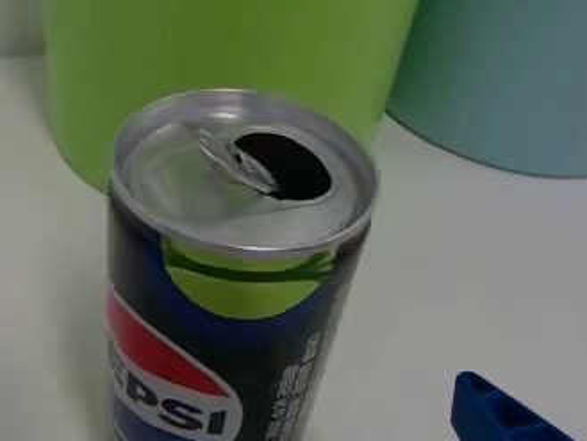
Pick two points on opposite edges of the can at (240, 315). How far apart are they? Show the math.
True span: about 4.6 cm
Edge pixels: (109, 298), (335, 328)
Span in the image = sqrt((335 - 109)^2 + (328 - 298)^2) = 228 px
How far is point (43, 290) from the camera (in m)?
0.245
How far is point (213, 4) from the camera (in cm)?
22.0
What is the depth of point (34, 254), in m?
0.258
